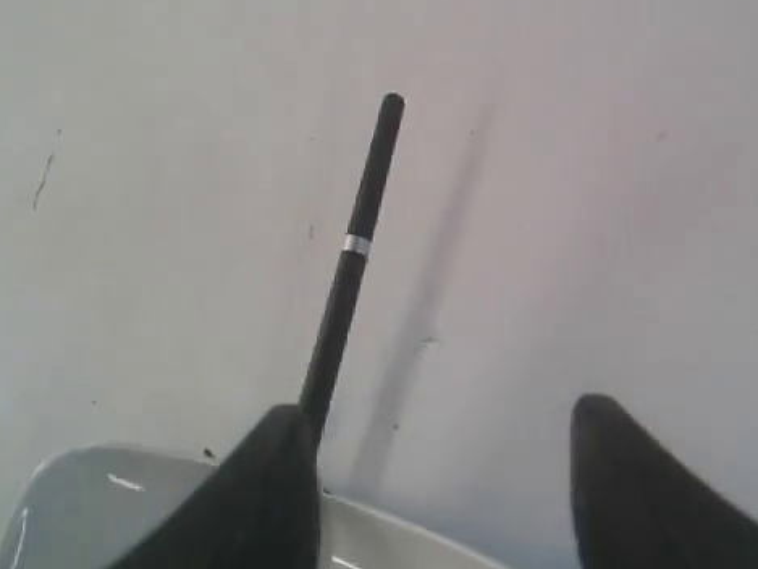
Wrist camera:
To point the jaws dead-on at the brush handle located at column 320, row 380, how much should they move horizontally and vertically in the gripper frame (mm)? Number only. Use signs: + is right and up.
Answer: -39, -76
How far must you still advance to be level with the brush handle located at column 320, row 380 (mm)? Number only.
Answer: 161
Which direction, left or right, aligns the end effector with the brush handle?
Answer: left
